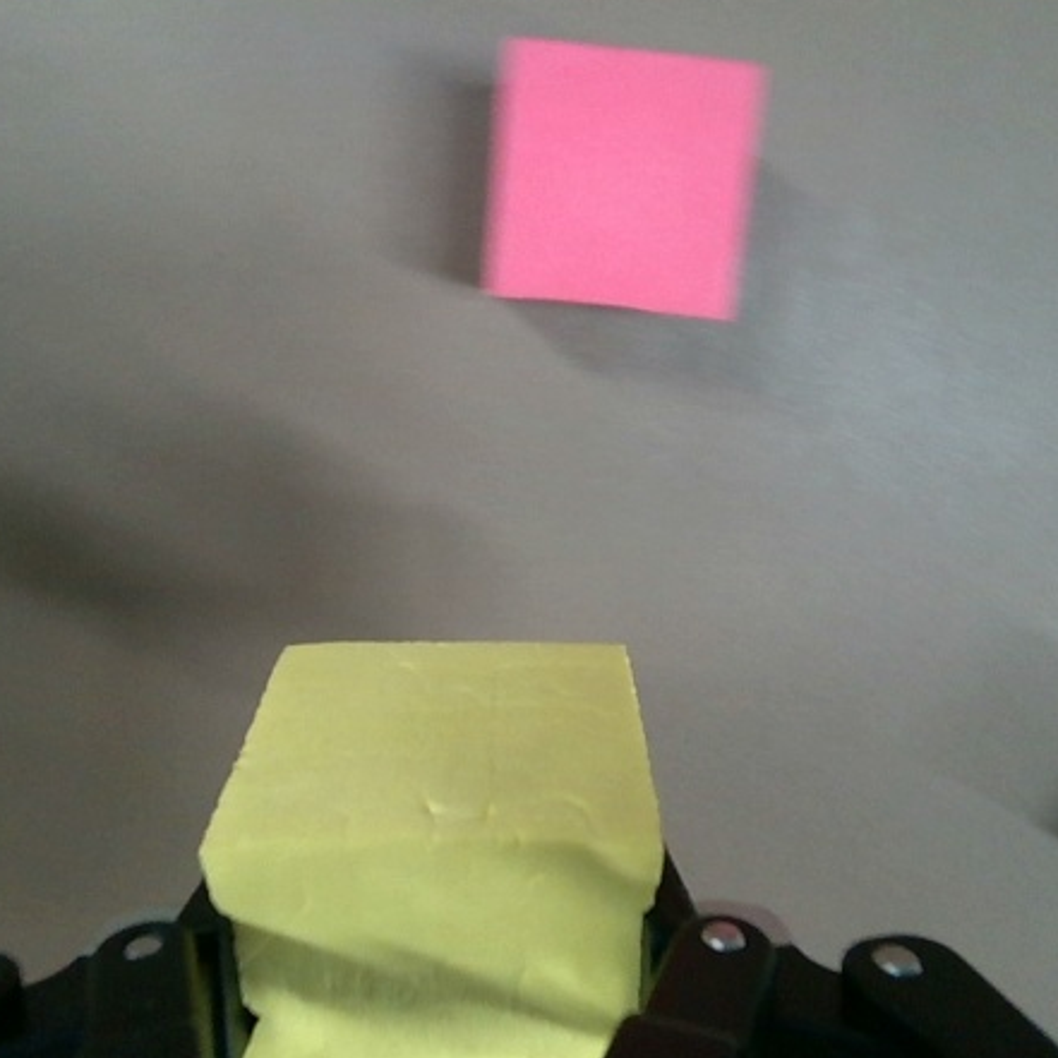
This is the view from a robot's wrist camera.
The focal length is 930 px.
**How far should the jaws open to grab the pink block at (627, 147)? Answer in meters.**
0.062

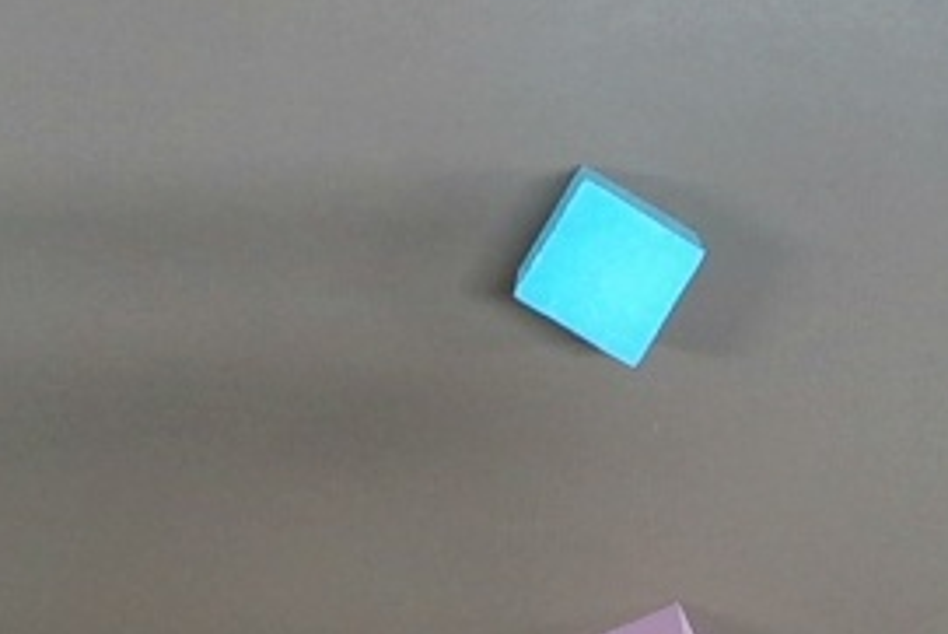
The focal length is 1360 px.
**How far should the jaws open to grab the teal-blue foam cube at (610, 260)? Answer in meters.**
0.063

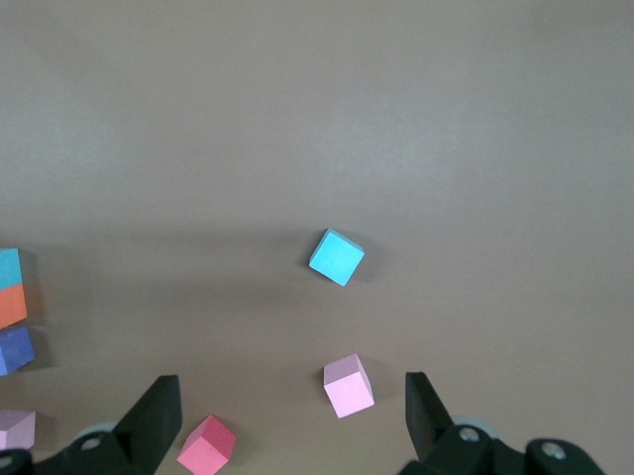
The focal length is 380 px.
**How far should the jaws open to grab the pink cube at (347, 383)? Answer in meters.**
0.063

